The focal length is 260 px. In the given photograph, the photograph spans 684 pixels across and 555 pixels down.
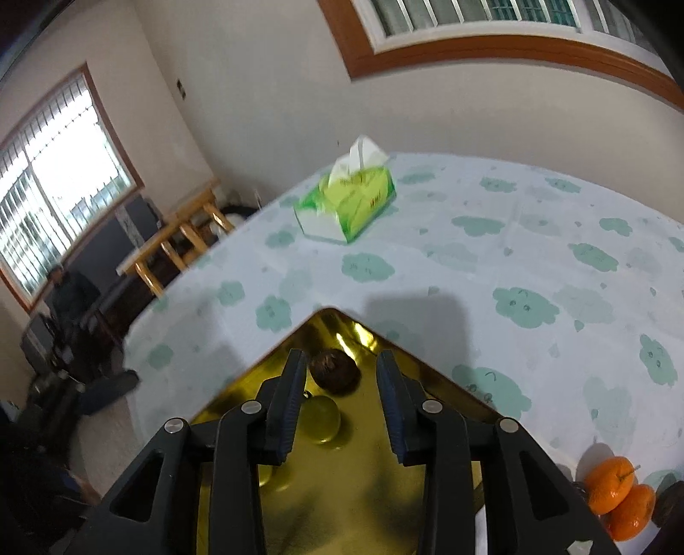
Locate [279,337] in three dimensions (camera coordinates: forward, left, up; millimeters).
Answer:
(269, 64, -49)

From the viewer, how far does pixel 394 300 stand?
0.253 metres

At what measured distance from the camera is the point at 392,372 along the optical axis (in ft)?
0.320

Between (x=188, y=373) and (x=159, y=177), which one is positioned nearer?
(x=188, y=373)

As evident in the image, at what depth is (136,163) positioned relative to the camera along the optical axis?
1.732 meters

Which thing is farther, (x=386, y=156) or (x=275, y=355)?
(x=386, y=156)

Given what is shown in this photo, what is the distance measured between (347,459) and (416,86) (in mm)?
833

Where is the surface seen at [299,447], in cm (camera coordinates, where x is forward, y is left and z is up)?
(17.7, 3.2, -12.2)

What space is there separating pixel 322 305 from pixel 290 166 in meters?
1.252

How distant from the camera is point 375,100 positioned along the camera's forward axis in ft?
2.252

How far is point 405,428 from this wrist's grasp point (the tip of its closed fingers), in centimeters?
6.3

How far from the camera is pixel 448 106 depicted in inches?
21.35

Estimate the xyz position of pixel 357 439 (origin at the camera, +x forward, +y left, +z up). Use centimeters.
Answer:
(16.9, -1.2, -10.9)

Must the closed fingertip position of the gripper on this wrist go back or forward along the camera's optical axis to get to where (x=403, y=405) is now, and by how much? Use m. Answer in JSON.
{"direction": "back", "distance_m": 0.051}

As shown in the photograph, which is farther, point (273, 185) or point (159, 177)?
point (159, 177)

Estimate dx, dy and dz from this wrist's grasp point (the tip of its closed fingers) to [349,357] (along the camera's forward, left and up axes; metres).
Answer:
(0.075, -0.006, -0.017)

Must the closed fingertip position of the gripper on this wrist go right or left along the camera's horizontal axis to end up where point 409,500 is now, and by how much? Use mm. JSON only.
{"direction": "right", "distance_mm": 44}

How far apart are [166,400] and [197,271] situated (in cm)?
27.2

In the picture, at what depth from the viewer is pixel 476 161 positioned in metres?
0.413

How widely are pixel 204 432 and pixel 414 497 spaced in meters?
0.140

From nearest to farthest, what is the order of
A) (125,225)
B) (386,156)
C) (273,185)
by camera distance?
(386,156)
(273,185)
(125,225)

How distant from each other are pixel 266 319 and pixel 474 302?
0.728ft

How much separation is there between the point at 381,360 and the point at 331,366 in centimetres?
9.5

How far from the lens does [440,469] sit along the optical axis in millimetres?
50

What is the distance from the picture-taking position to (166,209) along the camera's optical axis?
2.119 m

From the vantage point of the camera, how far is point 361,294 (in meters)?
0.273

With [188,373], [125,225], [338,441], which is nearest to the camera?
[338,441]
